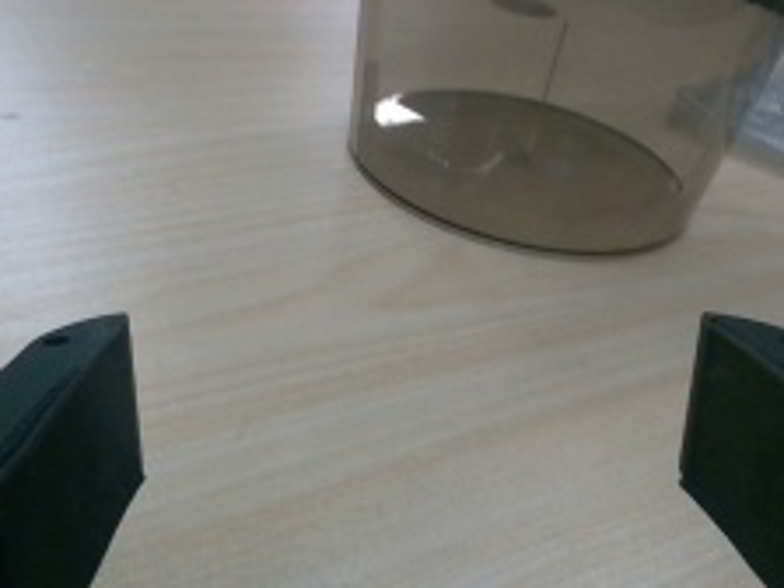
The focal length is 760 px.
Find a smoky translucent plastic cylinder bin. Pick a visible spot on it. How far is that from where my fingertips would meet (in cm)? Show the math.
Where the fingertips would meet: at (417, 358), depth ≈ 11.4 cm
Smoky translucent plastic cylinder bin: at (582, 12), depth ≈ 21.6 cm
Ahead = object depth − fingertip depth = 21.6 − 11.4 = 10.2 cm
Right of the fingertips ≈ 5.6 cm
Down from the fingertips ≈ -9.2 cm
Distance = √(ahead² + right² + down²) = √(10.2² + 5.6² + (-9.2)²) = 14.8 cm
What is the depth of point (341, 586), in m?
0.155
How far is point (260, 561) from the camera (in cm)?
15.6
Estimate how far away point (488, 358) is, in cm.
21.9
